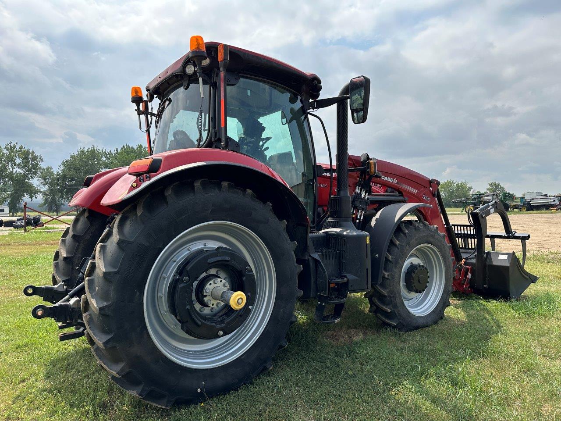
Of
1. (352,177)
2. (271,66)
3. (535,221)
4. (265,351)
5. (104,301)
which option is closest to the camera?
(104,301)

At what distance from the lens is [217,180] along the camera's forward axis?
7.89ft

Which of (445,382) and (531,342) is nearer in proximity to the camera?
(445,382)

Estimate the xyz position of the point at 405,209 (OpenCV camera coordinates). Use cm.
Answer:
(130, -1, 359)

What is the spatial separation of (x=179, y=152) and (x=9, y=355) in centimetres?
244

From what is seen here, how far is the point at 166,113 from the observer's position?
3119 mm

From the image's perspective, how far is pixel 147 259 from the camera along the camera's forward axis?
2.01 m

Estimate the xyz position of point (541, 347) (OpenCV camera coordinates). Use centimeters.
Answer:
(230, 121, 304)

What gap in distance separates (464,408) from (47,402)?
2692 mm

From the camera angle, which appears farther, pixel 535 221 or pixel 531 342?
pixel 535 221

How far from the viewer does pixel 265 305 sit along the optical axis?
8.43 feet

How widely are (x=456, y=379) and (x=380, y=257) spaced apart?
3.92ft

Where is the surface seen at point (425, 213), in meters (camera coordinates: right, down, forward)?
(1.91, 0.04, 4.55)

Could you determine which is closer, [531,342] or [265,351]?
[265,351]

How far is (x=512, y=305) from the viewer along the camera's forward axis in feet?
13.6

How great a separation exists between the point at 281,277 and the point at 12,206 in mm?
76026

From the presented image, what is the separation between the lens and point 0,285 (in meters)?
5.57

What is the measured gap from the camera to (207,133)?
2.67 meters

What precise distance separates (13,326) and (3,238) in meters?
14.1

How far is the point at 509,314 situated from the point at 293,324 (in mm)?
2465

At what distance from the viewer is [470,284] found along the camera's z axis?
185 inches

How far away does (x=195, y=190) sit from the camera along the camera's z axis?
2197mm

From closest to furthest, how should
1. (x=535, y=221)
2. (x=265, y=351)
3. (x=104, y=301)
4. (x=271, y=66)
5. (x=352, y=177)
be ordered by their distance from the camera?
(x=104, y=301) → (x=265, y=351) → (x=271, y=66) → (x=352, y=177) → (x=535, y=221)
